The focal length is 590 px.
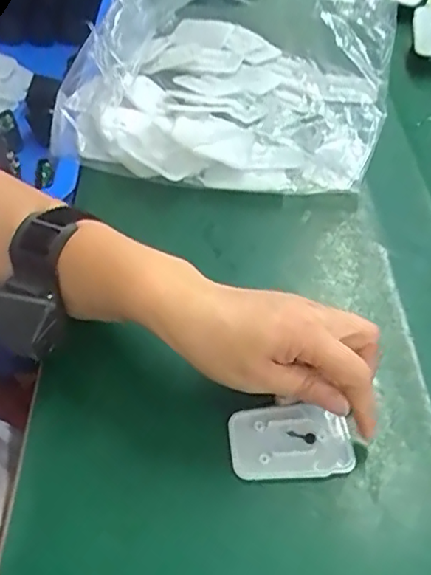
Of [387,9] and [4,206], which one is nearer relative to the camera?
[4,206]

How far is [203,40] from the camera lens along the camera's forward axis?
1.995ft

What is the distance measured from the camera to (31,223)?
348mm

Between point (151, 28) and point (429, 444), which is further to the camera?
point (151, 28)

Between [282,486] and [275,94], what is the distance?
36.8cm

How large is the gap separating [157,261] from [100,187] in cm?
17.8

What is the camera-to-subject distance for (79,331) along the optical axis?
0.384 metres

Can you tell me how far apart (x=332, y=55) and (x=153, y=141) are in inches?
8.43

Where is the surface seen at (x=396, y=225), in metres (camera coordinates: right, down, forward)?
(0.156, -0.053, 0.509)

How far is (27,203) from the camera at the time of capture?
1.192ft

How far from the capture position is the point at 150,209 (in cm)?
48.4

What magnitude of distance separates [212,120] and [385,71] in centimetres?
17.2

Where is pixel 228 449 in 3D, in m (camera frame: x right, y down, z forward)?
(0.008, 0.094, 0.341)

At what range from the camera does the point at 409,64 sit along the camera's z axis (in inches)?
23.62

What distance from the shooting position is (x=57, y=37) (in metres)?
0.834

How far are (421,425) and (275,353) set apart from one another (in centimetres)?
10.9

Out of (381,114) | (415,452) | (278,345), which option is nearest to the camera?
(278,345)

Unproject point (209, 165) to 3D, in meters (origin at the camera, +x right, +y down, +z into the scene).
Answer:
(-0.005, -0.099, 0.477)

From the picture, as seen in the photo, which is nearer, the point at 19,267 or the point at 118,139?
the point at 19,267

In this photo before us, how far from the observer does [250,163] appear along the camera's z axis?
1.557 feet

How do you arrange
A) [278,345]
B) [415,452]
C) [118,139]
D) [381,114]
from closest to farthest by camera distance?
[278,345] → [415,452] → [118,139] → [381,114]

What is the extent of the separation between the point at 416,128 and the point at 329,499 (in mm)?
369

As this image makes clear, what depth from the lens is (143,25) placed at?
0.524m
